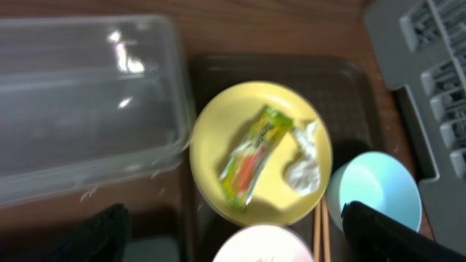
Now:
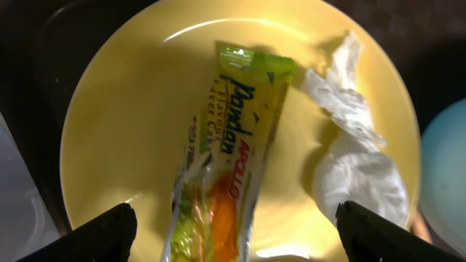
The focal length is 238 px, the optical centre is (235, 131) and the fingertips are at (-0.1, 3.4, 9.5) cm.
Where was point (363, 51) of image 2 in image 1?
[319, 128]
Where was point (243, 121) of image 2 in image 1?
[266, 137]
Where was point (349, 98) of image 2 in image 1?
[309, 142]
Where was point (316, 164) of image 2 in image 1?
[289, 166]
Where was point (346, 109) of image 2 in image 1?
[307, 146]
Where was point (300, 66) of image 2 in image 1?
[294, 124]
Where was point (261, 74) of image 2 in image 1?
[278, 121]
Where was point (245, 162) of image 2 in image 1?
[261, 154]
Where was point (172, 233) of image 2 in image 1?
[227, 169]
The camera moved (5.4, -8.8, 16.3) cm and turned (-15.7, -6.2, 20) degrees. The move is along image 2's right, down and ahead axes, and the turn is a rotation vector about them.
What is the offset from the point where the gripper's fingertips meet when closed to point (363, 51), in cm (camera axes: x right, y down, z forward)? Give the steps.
Same point in image 1: (319, 128)
Lens distortion: small, but the parallax is too slight for a reliable depth
Estimated depth ≈ 12.9 cm
Right of the camera ≈ 7.1 cm
Down from the camera ≈ -4.4 cm
From the fingertips = (right, down, depth) - fingertips = (7.1, -4.4, 12.9) - (-0.1, 3.4, 9.5) = (7.2, -7.8, 3.4) cm
Would closing now pinch that exact spot? no
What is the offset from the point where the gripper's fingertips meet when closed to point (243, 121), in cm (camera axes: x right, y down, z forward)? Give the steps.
Same point in image 1: (266, 137)
Lens distortion: small
Without the rotation = (266, 137) rotated by (15.7, 6.2, -20) degrees = (282, 55)
Parallax in y = 55 - 121 = -66 px
Pixels from centre = 55 - 131 = -76 px
Depth = (focal length * move down - pixels from centre * move ahead) / parallax = (238 * (-8.8) - (-76) * 16.3) / (-66) = (-2094.4 - (-1238.8)) / (-66) = -855.6 / (-66) = 13.0 cm
Right of the camera = (x - centre x) * depth / focal length = (243 - 235) * 13.0 / 238 = 0.4 cm
Down from the camera = (y - centre y) * depth / focal length = (121 - 131) * 13.0 / 238 = -0.5 cm
From the fingertips = (right, down, depth) - fingertips = (0.4, -0.5, 13.0) - (-0.1, 3.4, 9.5) = (0.5, -3.9, 3.5) cm
Would closing now pinch that exact spot? no
